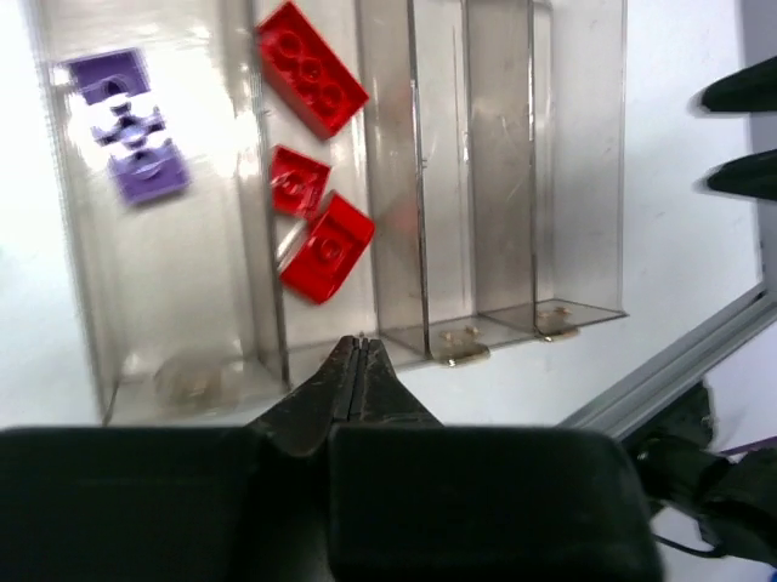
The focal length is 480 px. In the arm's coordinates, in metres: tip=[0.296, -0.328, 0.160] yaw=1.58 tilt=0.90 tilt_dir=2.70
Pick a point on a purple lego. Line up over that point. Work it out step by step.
Purple lego: at (128, 124)
Spot straight below the gripper: (276, 311)
Error right in the image ≈ -0.061 m
Error up in the image ≈ 0.089 m
Image right, in the arm's axes = (cos(yaw), sin(yaw)) = (cos(1.58), sin(1.58)) = (-0.009, 1.000)
Image up, in the arm's axes = (-sin(yaw), cos(yaw)) = (-1.000, -0.009)
Move = error right × image right + error up × image up = -0.061 × (-0.009, 1.000) + 0.089 × (-1.000, -0.009) = (-0.088, -0.062) m
Goal = tip + move = (0.296, -0.328) + (-0.088, -0.062) = (0.208, -0.390) m
Length of the move = √((-0.088)² + (-0.062)²) = 0.108 m
Lined up before the move (within 0.02 m)? 0.108 ≥ 0.02, so no
